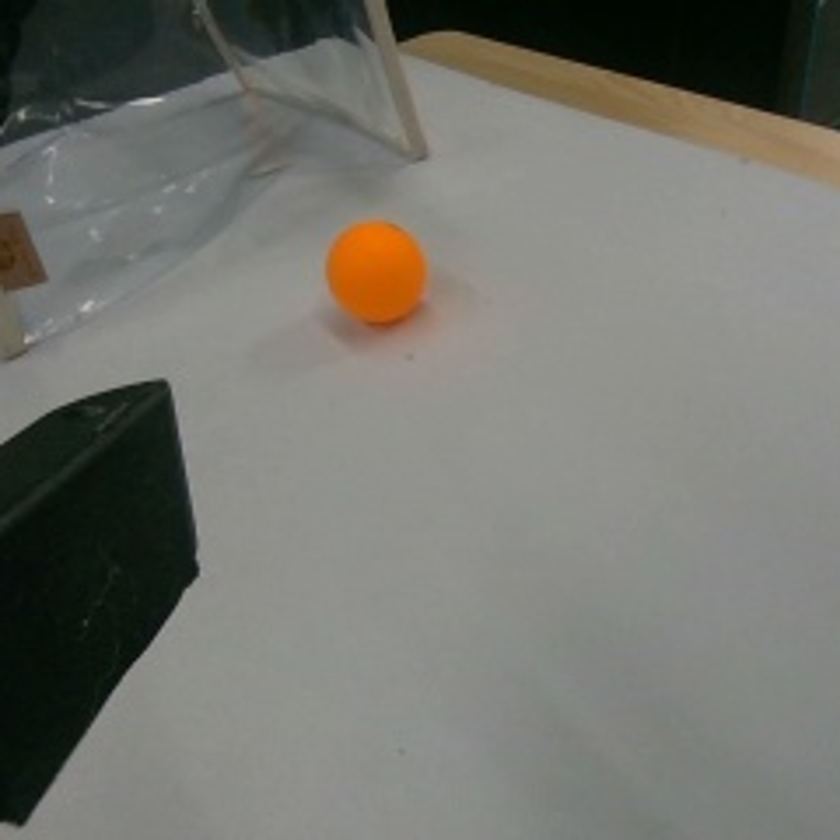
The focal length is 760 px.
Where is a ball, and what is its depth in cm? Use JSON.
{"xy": [372, 267], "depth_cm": 29.4}
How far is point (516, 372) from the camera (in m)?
0.29
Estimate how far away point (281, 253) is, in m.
0.37
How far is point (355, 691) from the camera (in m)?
0.20
